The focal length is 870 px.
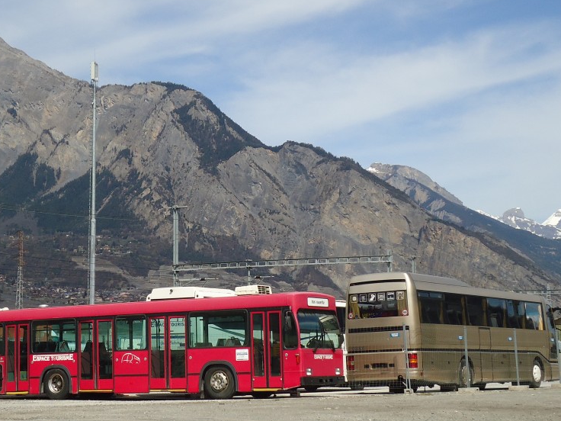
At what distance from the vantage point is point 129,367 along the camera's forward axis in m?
26.6

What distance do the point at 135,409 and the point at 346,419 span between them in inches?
211

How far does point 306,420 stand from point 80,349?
39.5ft

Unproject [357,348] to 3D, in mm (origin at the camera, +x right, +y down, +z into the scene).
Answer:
(2542, 4618, 29002)

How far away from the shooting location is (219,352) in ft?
84.2

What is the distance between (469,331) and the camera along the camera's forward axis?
1187 inches

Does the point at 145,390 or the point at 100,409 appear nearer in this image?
the point at 100,409

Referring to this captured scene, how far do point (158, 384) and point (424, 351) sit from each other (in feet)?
28.1

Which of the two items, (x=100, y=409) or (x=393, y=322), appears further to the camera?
(x=393, y=322)

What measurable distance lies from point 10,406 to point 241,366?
22.0 ft

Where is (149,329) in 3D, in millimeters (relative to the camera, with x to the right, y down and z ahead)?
(-4040, 3672, 26514)

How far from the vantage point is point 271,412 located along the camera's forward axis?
19.3m

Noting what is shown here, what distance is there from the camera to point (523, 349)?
109 feet

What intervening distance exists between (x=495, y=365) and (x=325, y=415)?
1461 centimetres

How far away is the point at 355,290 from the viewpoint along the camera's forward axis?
2961 centimetres

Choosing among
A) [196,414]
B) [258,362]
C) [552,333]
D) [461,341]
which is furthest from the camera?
[552,333]

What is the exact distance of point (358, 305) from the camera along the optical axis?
2931 cm

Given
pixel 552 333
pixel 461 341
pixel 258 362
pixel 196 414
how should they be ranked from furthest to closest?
pixel 552 333, pixel 461 341, pixel 258 362, pixel 196 414

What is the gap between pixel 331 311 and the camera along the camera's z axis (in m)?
26.5

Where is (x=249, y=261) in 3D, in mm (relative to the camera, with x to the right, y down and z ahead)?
(-2788, 4652, 77957)

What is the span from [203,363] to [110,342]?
3277mm

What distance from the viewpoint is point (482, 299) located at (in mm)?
31269

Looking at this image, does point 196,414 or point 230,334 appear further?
point 230,334
